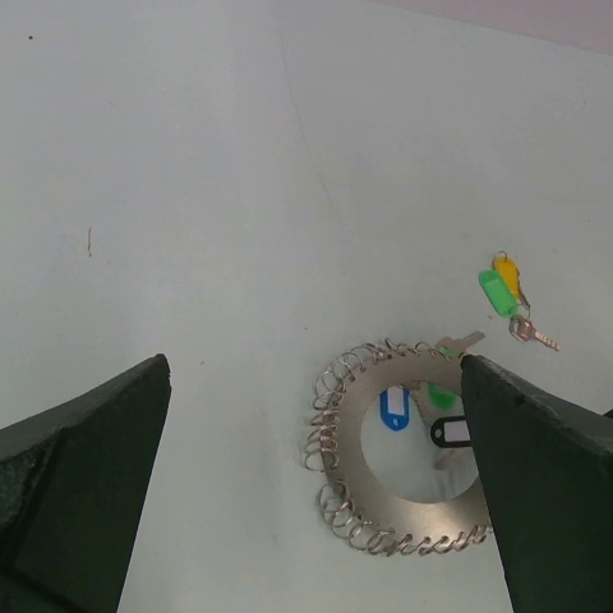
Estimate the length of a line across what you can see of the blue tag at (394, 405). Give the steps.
Real size ≈ 3.2 cm
Edges: (394, 387), (394, 431)
Apparent size = 431 - 387 = 44 px
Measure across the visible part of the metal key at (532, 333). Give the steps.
Real size ≈ 5.2 cm
Edges: (509, 322), (559, 347)
Apparent size = √((559 - 509)² + (347 - 322)²) = 56 px
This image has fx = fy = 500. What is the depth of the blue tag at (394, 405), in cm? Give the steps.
Distance from the camera = focal length × real size / apparent size = 500 × 3.2 / 44 = 36.4 cm
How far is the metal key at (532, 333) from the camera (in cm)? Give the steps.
Distance from the camera = focal length × real size / apparent size = 500 × 5.2 / 56 = 46.4 cm
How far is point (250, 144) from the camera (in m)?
0.445
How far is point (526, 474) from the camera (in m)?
0.105
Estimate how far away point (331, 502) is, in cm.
32.1
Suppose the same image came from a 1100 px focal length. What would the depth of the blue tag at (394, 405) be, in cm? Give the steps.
Distance from the camera = focal length × real size / apparent size = 1100 × 3.2 / 44 = 80.0 cm
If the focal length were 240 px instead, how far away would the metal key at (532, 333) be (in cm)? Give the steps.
Distance from the camera = focal length × real size / apparent size = 240 × 5.2 / 56 = 22.3 cm
